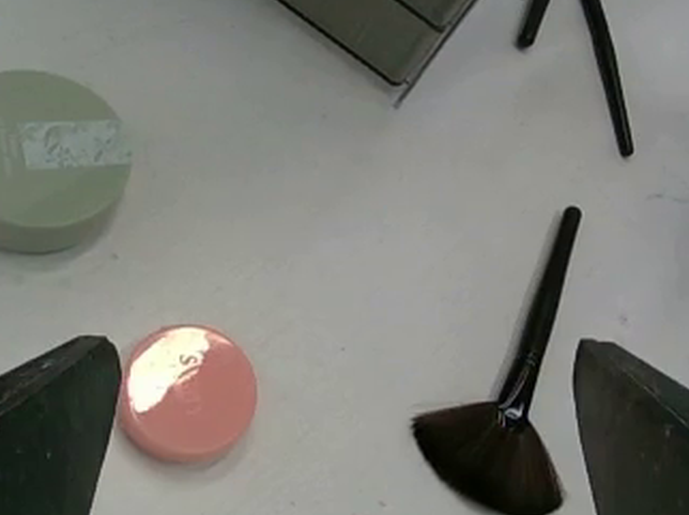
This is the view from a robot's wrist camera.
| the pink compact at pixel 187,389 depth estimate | 33.9 cm. |
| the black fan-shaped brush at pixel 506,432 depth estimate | 39.8 cm. |
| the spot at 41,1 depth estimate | 41.7 cm. |
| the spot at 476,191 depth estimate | 47.2 cm. |
